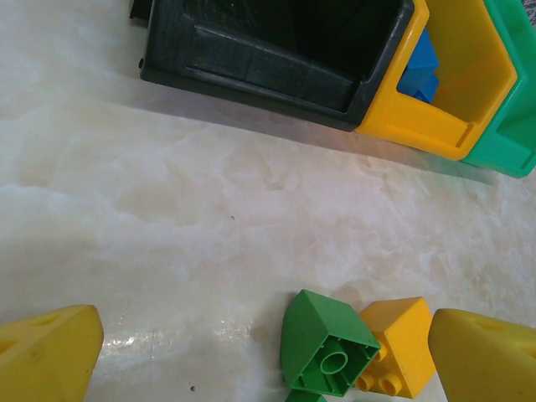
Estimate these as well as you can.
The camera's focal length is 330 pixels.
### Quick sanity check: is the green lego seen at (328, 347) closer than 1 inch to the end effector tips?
no

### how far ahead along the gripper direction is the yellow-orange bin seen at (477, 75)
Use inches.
approximately 7.5 inches

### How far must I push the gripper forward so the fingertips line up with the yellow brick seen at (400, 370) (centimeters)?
approximately 2.9 centimeters

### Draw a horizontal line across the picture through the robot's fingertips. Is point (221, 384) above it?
no

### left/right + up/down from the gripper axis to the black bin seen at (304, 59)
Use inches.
0.7 inches right / 2.6 inches up

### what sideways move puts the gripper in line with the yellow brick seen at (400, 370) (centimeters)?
6.0 centimeters right

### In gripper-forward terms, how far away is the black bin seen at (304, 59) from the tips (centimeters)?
approximately 10.2 centimeters

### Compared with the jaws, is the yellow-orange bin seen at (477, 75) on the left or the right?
right

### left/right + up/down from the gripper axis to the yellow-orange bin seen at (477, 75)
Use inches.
6.2 inches right / 2.0 inches up

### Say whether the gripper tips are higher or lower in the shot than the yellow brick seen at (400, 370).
higher

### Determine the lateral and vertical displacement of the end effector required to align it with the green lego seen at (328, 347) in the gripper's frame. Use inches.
1.1 inches right / 1.8 inches down

